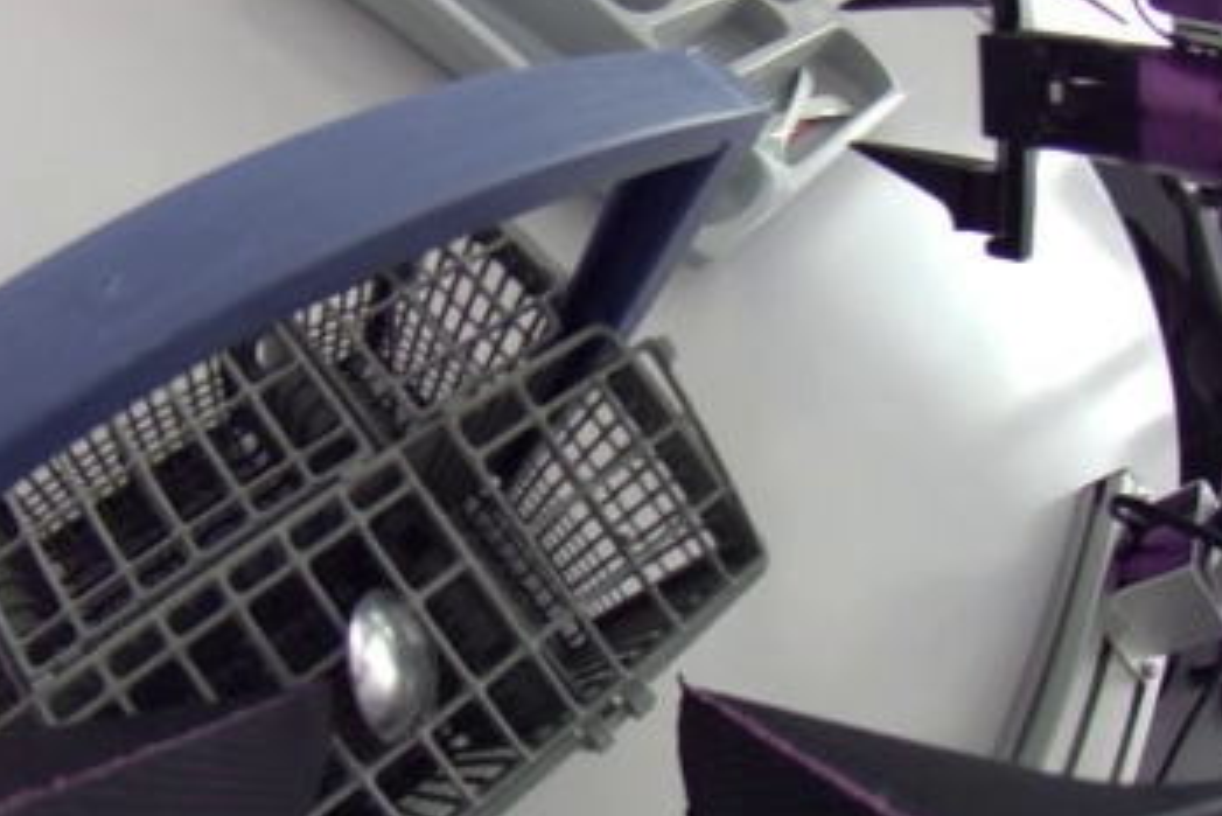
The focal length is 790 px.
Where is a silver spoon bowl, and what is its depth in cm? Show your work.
Location: (386, 656)
Endpoints: (377, 594), (406, 741)
Size in pixels = √((406 - 377)² + (741 - 594)²) = 150 px
True size ≈ 2.7 cm
Distance = focal length × true size / size in pixels = 790 × 2.7 / 150 = 14.2 cm
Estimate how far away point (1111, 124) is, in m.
0.221
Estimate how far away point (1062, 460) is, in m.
0.420
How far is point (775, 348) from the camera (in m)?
0.371
